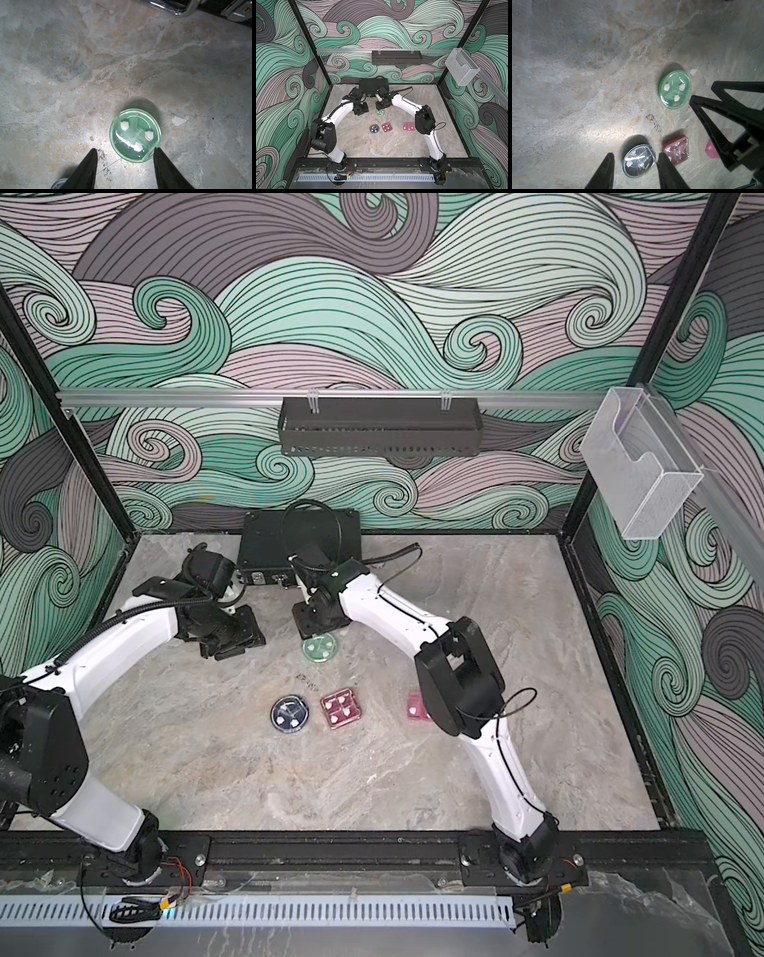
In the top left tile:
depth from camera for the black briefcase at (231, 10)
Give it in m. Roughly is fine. 0.12 m.
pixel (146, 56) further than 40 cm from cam No.
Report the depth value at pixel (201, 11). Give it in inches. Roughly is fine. 6 in.
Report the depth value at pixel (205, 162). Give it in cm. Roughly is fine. 16 cm.
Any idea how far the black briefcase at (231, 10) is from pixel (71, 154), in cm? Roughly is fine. 30 cm.
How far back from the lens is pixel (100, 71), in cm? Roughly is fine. 17 cm.
